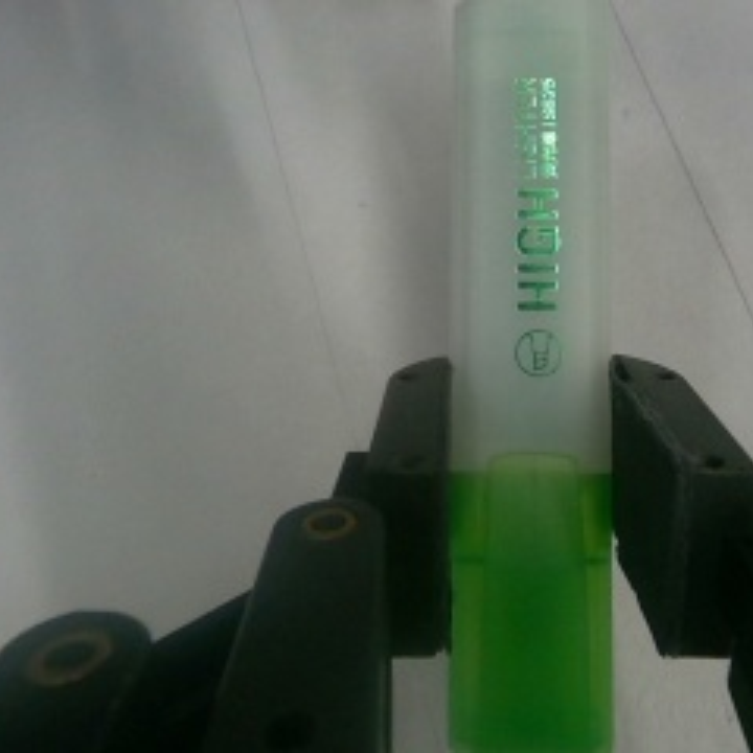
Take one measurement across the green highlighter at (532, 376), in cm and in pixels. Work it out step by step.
Real size: about 1.9 cm
Opposite edges: (456, 376), (603, 376)
Size in pixels = 603 - 456 = 147 px
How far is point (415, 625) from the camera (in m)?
0.077
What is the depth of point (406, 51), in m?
0.172
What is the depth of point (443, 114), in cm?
16.7
